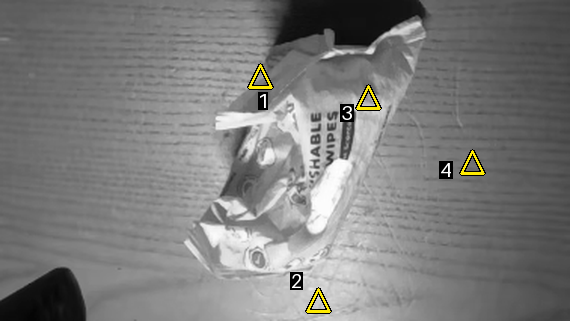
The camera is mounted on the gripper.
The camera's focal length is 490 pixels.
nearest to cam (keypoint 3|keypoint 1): keypoint 3
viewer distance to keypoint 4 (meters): 0.207
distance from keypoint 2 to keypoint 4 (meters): 0.111
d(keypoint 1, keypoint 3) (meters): 0.055
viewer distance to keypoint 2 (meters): 0.264
